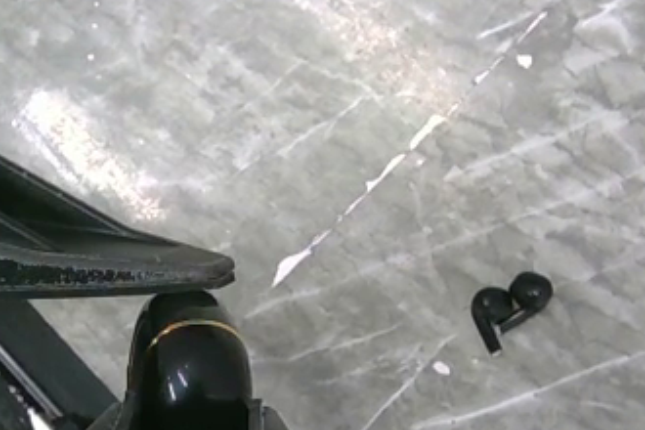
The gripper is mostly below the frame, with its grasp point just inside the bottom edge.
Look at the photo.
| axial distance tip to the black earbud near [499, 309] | 14.7 cm |
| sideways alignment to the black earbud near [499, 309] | 13.0 cm to the right |
